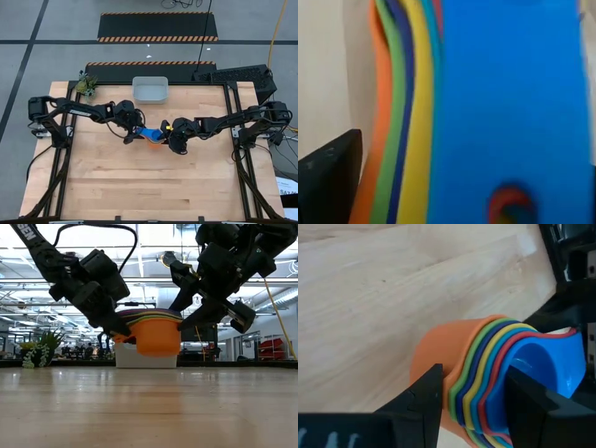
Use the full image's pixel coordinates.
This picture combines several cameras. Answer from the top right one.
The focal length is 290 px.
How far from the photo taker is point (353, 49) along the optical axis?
0.197 metres

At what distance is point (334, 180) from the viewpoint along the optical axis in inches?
3.00

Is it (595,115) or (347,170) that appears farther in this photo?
(595,115)

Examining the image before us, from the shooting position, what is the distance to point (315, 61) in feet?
0.604

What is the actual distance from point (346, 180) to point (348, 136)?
1.6 cm

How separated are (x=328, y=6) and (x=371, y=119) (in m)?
0.103

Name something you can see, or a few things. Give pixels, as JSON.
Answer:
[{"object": "fanned handles", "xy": [476, 87]}]

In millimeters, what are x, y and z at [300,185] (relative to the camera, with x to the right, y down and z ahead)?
(-33, 17, 62)

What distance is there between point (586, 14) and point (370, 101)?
235 mm

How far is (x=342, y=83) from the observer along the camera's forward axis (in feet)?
0.600

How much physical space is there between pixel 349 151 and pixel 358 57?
125 mm

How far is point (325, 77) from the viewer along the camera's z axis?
0.594 ft

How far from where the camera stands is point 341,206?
8.2 centimetres

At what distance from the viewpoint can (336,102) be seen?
176 millimetres

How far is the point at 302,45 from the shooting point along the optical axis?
0.187 metres

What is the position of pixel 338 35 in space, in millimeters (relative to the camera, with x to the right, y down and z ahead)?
(-80, -56, 199)

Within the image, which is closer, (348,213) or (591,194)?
(591,194)
